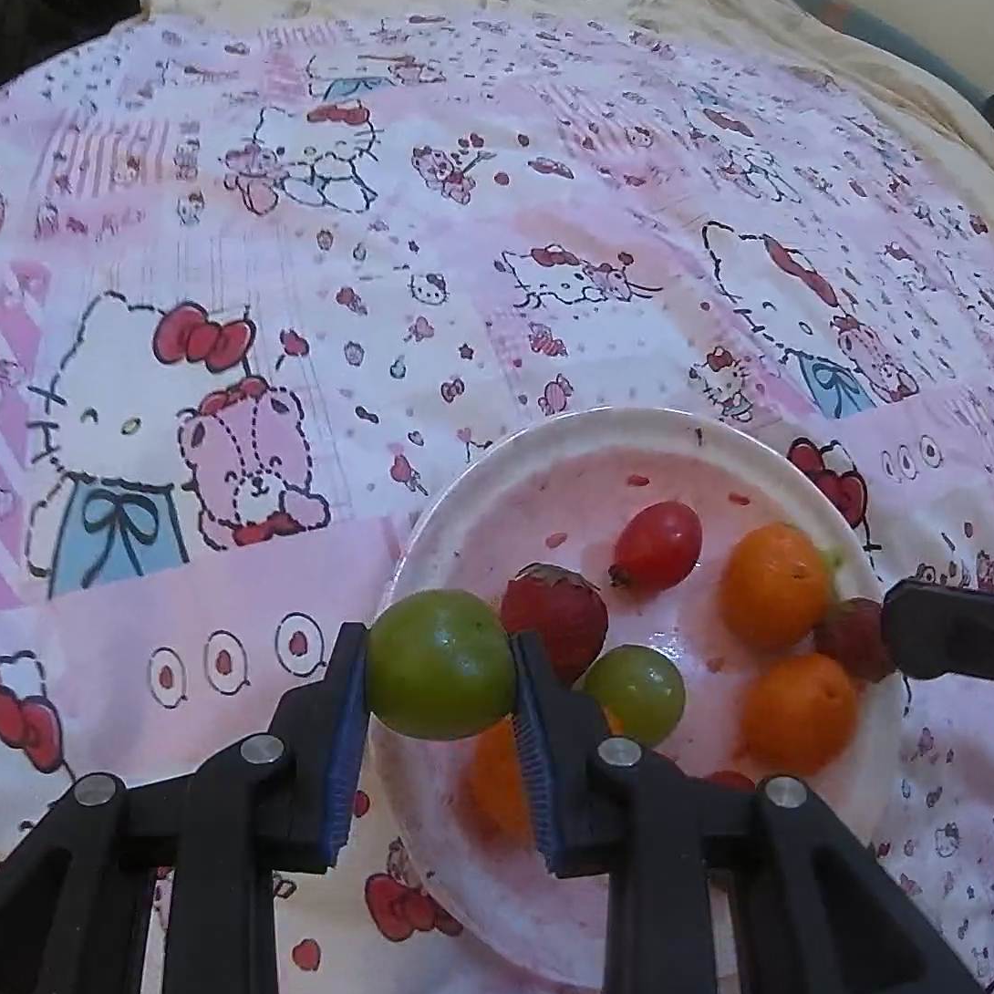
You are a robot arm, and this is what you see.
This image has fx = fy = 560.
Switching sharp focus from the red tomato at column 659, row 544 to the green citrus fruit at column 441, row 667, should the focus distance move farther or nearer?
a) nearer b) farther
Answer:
a) nearer
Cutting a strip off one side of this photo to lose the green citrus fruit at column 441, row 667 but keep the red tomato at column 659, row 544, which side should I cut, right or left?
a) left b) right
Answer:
a) left
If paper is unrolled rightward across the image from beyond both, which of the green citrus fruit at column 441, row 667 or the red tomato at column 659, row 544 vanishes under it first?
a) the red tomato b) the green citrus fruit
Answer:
b) the green citrus fruit
